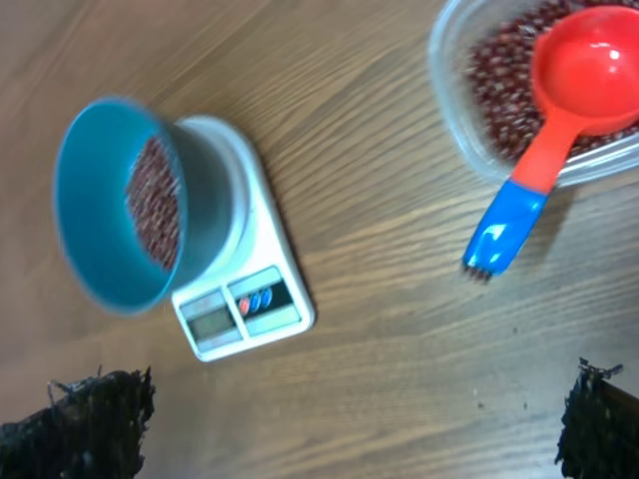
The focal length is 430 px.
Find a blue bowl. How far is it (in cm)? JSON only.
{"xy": [123, 278], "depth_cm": 38.2}
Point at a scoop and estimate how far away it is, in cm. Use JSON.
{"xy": [606, 57], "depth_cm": 23.0}
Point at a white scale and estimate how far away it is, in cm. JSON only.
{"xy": [245, 308], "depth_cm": 39.3}
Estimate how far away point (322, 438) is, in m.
0.39
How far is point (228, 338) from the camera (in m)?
0.41
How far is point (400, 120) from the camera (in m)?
0.33
